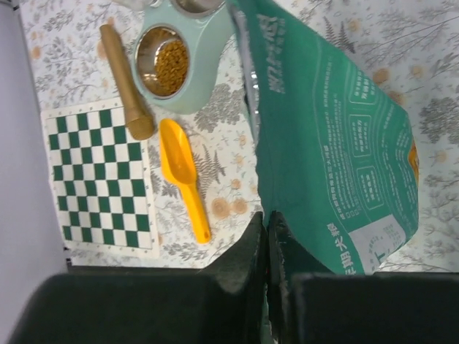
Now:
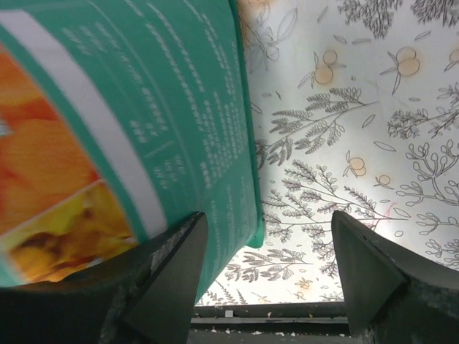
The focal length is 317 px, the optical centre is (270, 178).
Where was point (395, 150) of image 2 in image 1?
[424, 191]
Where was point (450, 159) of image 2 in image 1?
[447, 200]
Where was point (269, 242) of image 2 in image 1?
hidden
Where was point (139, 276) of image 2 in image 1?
on the gripper
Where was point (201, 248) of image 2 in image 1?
on the gripper
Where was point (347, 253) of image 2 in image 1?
on the gripper
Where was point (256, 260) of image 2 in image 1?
hidden
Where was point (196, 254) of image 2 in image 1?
on the gripper
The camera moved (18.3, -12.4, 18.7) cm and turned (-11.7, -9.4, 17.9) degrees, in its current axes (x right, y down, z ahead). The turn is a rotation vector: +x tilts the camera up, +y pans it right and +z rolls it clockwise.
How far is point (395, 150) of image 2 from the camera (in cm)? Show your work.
Match in image 1: (424, 191)
Lens distortion: small
Corrected for the turn = (424, 191) rotated by (11.7, 9.4, -17.9) degrees = (485, 61)
Shift in x = 485 - 395 = 90 px
Pixels from centre = 485 - 270 = 215 px
Depth = (focal length × move right - pixels from centre × move ahead) / shift = (317 × 18.3 - 215 × 18.7) / 90 = (5801.1 - 4020.5) / 90 = 1780.6 / 90 = 19.8 cm
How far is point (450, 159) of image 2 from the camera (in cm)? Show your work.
Match in image 1: (447, 200)
Lens distortion: small
Corrected for the turn = (447, 200) rotated by (11.7, 9.4, -17.9) degrees = (515, 62)
Shift in y = 62 - 159 = -97 px
Pixels from centre = 62 - 178 = -116 px
Depth = (focal length × move down - pixels from centre × move ahead) / shift = (317 × (-12.4) - (-116) × 18.7) / (-97) = (-3930.8 - (-2169.2)) / (-97) = -1761.6 / (-97) = 18.2 cm
